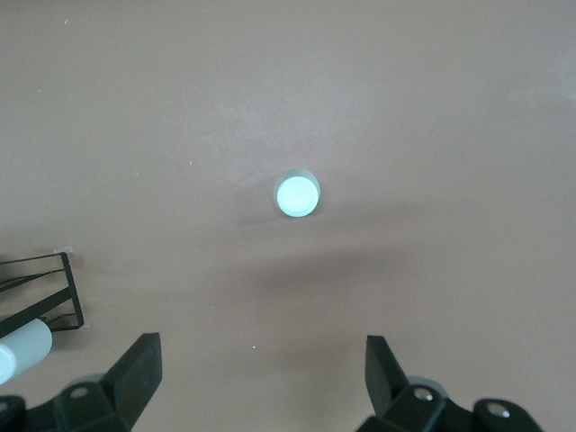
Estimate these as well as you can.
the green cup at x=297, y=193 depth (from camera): 475 millimetres
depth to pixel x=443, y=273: 575 millimetres
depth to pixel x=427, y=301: 583 millimetres
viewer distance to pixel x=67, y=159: 547 millimetres
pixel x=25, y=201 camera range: 558 millimetres
